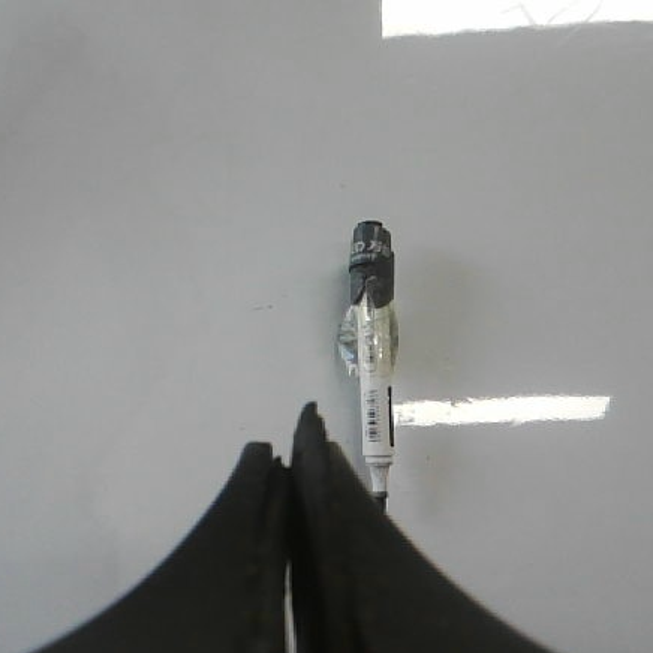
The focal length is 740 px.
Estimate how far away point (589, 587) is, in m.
0.347
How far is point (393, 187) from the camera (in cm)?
38.5
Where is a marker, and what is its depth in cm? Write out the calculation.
Pixel: (369, 330)
Edges: (368, 220), (368, 471)
Size in the image = 471 - 220 = 251 px
Physical size ≈ 11.8 cm
Distance from the camera = focal length × physical size / size in the image = 740 × 11.8 / 251 = 34.8 cm
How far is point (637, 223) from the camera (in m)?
0.379
